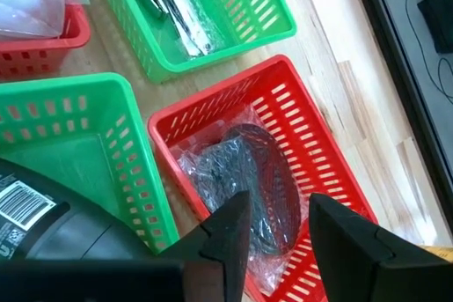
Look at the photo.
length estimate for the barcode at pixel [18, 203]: 2.2cm
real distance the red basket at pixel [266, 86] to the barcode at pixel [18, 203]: 16.5cm
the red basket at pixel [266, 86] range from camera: 21.7cm
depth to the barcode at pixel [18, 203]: 13.0cm
